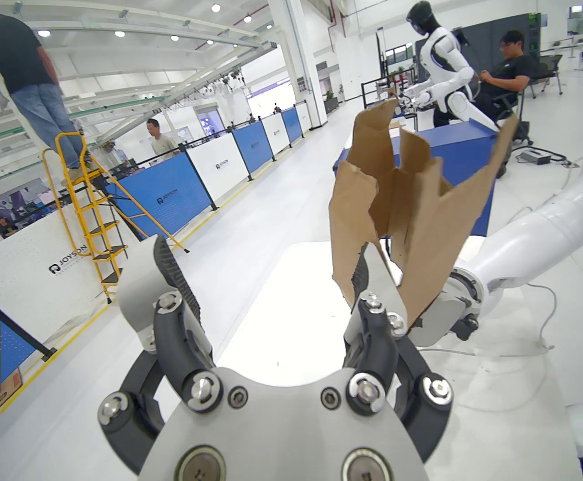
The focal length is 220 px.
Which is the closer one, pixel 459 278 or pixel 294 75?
pixel 459 278

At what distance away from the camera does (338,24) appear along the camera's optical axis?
5.865m

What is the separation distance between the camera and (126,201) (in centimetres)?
252.0

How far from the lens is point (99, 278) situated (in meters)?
2.266

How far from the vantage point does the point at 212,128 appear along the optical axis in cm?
672.2

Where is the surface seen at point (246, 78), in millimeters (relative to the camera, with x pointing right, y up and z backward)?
(-1192, 5312, -6685)

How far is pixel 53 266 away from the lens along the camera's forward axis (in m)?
1.876

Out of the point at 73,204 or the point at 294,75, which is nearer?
the point at 73,204

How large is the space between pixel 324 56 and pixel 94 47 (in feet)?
20.146

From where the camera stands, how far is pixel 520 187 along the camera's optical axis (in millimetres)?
1681

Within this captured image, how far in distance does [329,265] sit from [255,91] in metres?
7.895

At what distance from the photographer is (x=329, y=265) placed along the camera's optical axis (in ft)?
2.122

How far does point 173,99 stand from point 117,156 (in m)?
2.306

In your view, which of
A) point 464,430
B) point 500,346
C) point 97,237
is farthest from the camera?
point 97,237

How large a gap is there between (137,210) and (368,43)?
7425 millimetres

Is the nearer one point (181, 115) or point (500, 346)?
point (500, 346)

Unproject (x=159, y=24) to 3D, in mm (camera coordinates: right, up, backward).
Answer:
(-2574, 4594, -4113)

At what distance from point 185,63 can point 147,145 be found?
266.2 centimetres

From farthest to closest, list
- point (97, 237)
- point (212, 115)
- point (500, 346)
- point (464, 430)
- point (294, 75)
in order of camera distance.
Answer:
point (212, 115), point (294, 75), point (97, 237), point (500, 346), point (464, 430)

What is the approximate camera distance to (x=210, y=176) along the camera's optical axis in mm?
3883

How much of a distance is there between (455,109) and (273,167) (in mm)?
3824

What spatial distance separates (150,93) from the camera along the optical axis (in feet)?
19.583

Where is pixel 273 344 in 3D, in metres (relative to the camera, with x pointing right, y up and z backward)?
(-0.022, -0.221, -0.491)
